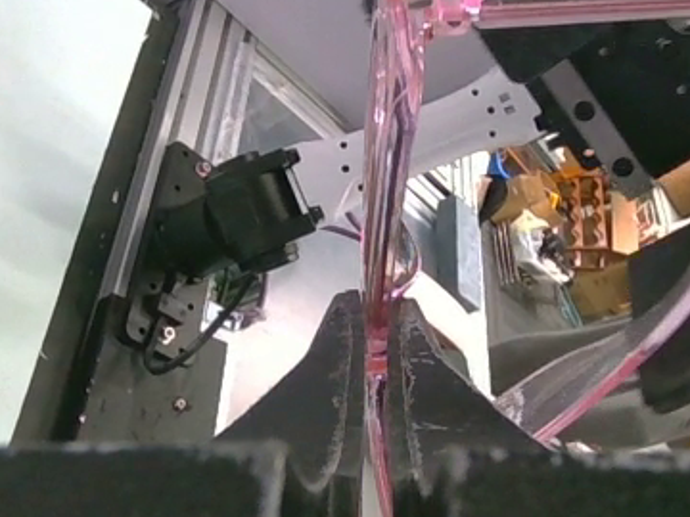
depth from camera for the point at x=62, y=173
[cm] The depth is 59cm.
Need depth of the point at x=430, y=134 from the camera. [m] That's 0.56m.
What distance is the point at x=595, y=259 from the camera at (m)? About 3.59m from the camera.
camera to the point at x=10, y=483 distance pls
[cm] The point at x=10, y=483 sits about 4cm away.
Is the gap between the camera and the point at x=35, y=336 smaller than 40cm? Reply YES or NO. NO
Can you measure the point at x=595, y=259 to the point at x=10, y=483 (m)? That's roughly 3.76m.
